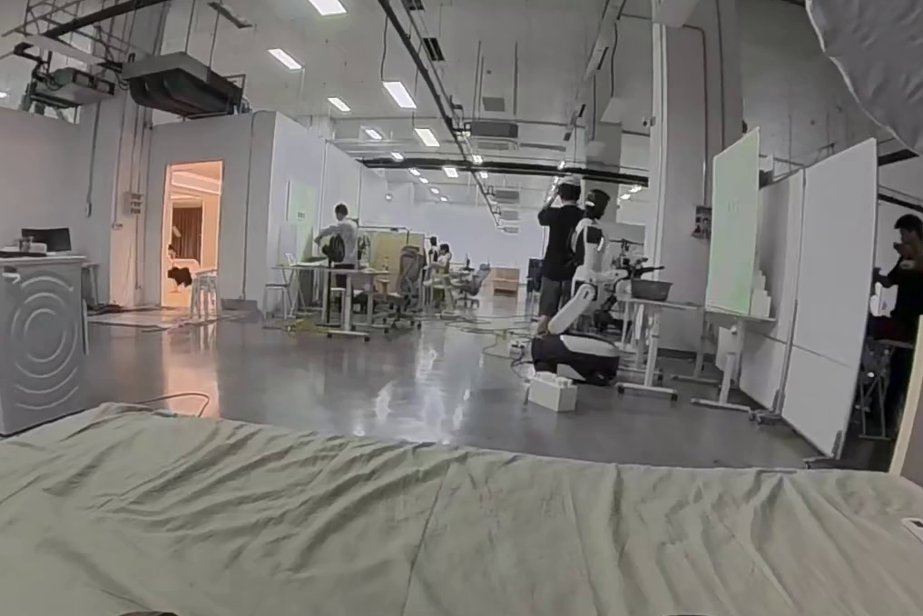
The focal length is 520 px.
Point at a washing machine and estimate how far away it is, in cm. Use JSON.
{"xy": [18, 322], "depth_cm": 194.7}
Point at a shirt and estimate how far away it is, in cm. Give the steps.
Location: (563, 216)
Opposite edges: (560, 204), (560, 280)
Span in the image = 280 - 204 = 76 px
True span ≈ 64.6 cm
Depth = focal length · true span / span in the image = 520 · 64.6 / 76 = 442.0 cm
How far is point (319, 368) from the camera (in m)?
4.130
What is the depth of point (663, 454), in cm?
248.1
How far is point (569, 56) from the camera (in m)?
6.368
